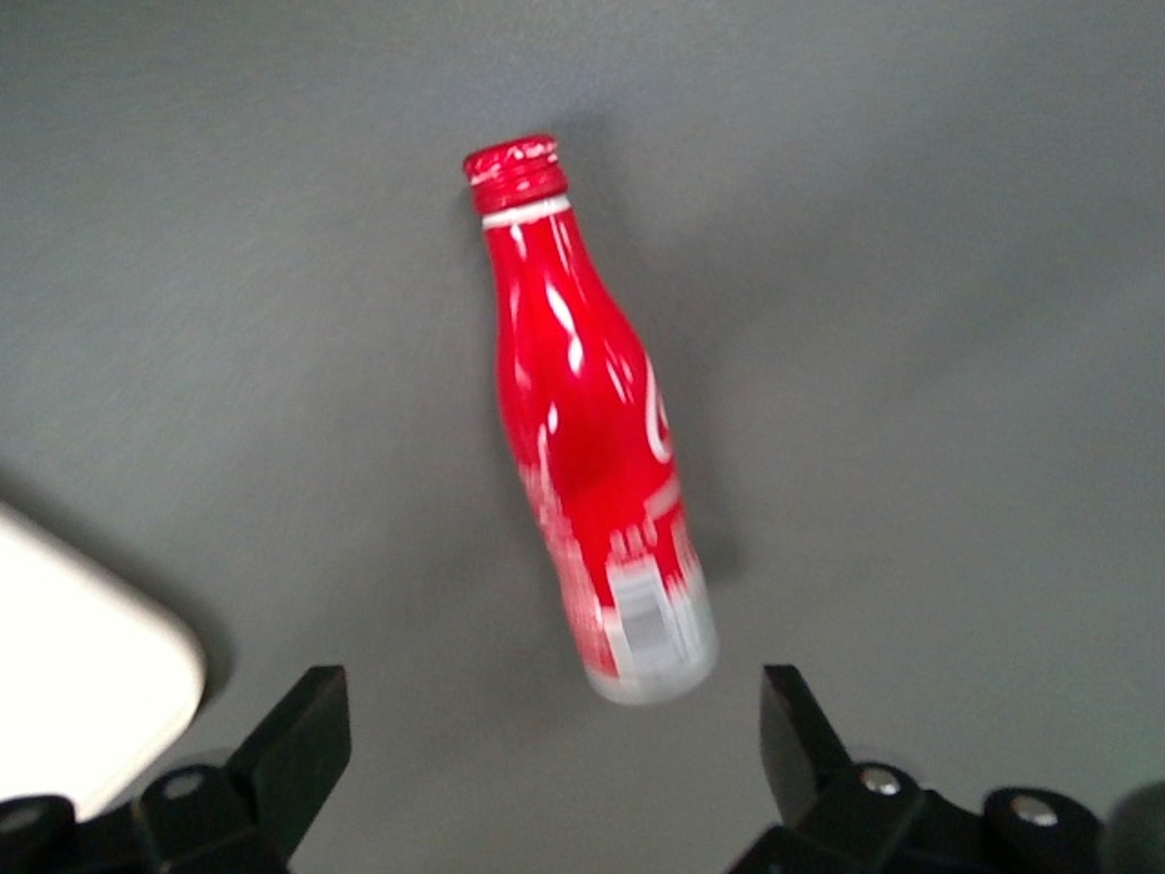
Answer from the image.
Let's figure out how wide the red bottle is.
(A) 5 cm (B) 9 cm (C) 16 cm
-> (A)
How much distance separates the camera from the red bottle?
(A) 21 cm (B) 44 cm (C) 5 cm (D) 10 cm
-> (A)
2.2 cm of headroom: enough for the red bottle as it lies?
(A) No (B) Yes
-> (A)
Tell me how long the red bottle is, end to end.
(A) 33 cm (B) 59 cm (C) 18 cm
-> (C)
